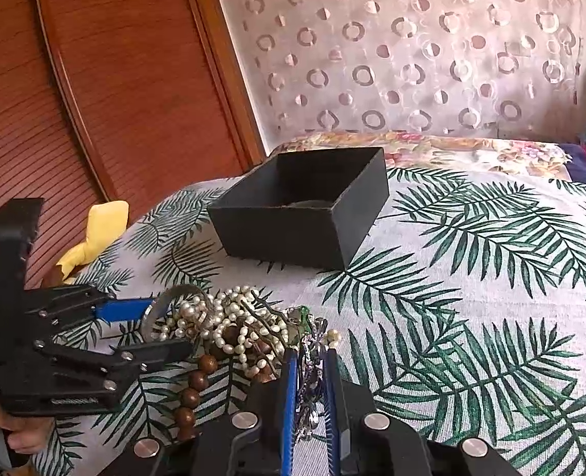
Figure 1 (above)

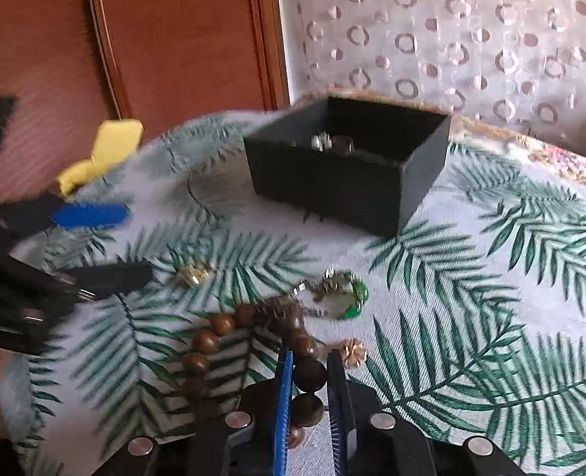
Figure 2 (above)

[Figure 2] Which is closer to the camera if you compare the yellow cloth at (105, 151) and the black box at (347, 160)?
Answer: The black box.
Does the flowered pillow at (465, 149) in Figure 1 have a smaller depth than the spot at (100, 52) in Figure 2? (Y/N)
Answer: N.
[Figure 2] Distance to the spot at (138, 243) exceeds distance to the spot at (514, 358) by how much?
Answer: 0.119 meters.
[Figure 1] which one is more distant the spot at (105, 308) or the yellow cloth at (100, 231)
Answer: The yellow cloth at (100, 231).
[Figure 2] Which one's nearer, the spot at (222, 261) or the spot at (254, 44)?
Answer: The spot at (222, 261).
